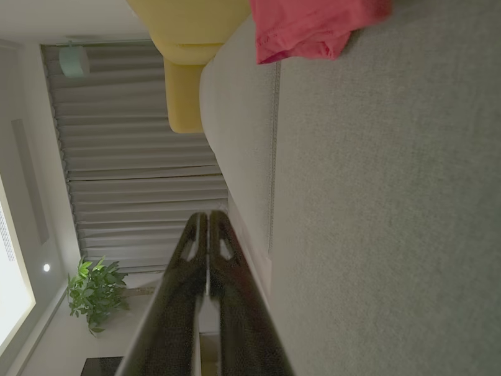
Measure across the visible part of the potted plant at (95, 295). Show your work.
True span ≈ 61.3 cm
Opposite edges: (67, 299), (122, 293)
Span in pixels = √((122 - 67)² + (299 - 293)²) = 55 px
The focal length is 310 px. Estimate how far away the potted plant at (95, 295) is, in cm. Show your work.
Distance from the camera = focal length · true span / span in pixels = 310 · 61.3 / 55 = 345.5 cm
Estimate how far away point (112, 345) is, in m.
3.146
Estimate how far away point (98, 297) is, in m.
3.377
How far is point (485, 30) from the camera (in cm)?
11.0
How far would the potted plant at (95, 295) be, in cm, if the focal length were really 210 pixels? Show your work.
Distance from the camera = focal length · true span / span in pixels = 210 · 61.3 / 55 = 234.1 cm
